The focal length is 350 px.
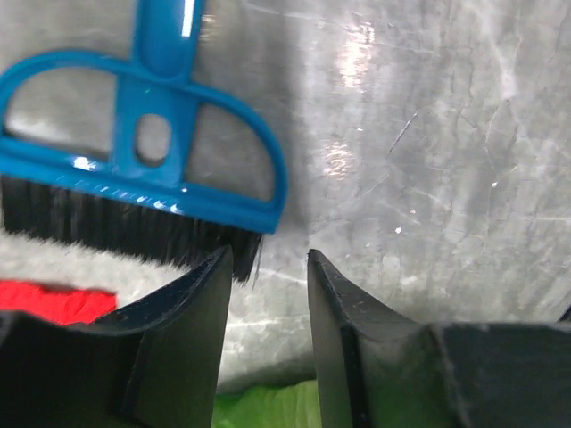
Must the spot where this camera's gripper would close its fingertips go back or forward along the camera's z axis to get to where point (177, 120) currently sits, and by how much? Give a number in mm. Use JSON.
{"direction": "back", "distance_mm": 27}

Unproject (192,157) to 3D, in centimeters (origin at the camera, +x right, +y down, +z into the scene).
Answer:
(-3.5, -2.2, 13.3)

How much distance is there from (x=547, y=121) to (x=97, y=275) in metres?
0.203

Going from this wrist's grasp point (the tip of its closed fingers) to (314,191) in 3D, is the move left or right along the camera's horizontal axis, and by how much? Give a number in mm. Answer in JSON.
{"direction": "right", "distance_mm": 18}

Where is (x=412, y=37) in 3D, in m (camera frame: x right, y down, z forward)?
(0.042, -0.059, 0.115)

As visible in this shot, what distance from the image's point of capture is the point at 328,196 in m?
0.147

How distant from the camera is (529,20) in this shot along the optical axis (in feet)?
0.374

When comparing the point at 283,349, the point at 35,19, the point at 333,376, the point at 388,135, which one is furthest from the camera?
the point at 283,349

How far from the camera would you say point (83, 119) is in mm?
122

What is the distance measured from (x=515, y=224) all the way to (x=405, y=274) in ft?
0.181

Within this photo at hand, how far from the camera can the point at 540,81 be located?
12.6 centimetres

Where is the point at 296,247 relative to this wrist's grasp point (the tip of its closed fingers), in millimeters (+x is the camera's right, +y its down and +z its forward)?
(12, -3, 12)

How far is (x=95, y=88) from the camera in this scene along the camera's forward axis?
117 millimetres

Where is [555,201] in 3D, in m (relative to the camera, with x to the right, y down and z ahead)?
(0.123, -0.007, 0.156)

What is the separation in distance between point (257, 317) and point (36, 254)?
0.354ft

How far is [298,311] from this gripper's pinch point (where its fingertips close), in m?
0.051

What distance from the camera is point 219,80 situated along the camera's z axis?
4.65 inches

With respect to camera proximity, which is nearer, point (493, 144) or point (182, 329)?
point (182, 329)

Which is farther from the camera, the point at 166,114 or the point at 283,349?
the point at 283,349

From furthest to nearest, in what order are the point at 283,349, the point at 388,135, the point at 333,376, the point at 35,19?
the point at 283,349
the point at 388,135
the point at 35,19
the point at 333,376

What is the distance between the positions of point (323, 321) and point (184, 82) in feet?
0.284

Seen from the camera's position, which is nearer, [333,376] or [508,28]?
[333,376]

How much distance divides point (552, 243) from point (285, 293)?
0.441 feet

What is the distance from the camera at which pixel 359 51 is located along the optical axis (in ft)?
0.380

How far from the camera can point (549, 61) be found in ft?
0.400

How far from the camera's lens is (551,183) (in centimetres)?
15.1

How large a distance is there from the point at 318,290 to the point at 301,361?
12.7cm
